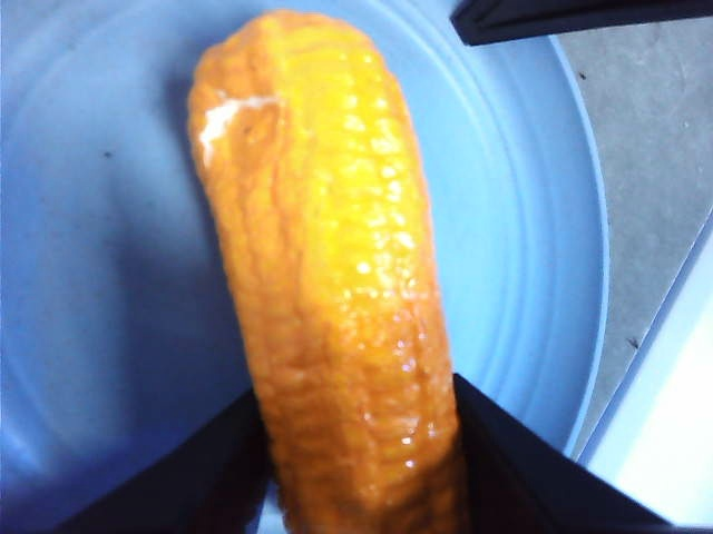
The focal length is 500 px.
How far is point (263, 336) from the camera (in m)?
0.10
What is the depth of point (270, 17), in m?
0.10
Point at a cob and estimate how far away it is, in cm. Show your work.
Location: (334, 278)
Opposite edges: (235, 301), (434, 257)
Span in pixels = √((434 - 235)² + (301 - 257)²) = 204 px
Actual span ≈ 4.2 cm
Distance from the camera = focal length · actual span / span in pixels = 500 · 4.2 / 204 = 10.3 cm
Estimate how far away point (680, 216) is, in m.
0.33
